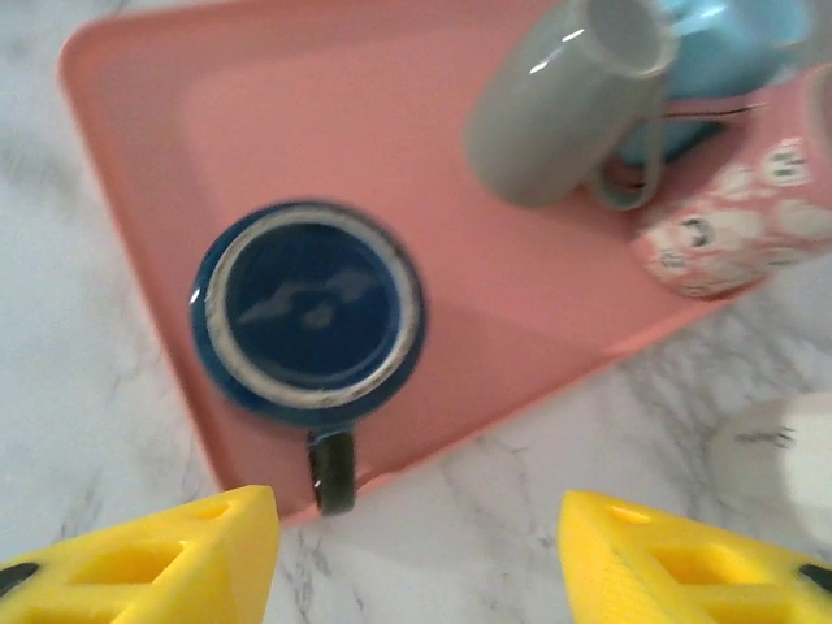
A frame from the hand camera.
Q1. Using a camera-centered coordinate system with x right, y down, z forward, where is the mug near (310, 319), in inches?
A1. (-1.4, 0.0, 6.9)

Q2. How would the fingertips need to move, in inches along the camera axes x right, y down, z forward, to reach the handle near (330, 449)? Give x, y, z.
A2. (-1.2, 0.4, 3.5)

